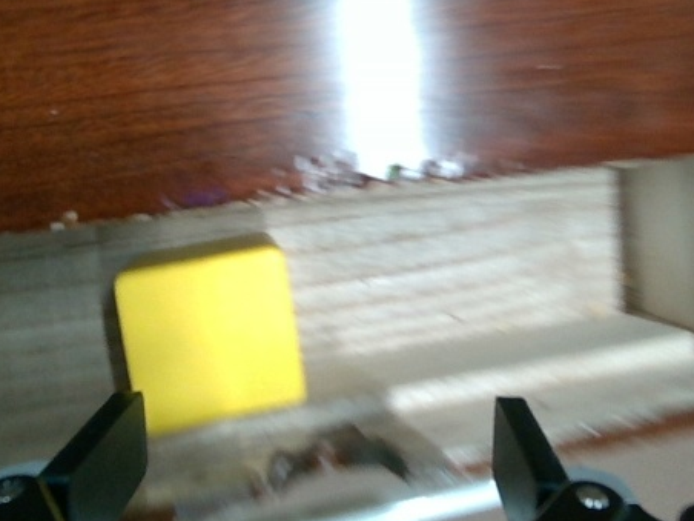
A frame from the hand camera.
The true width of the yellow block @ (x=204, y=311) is 0.05 m.
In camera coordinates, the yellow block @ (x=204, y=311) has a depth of 0.19 m.
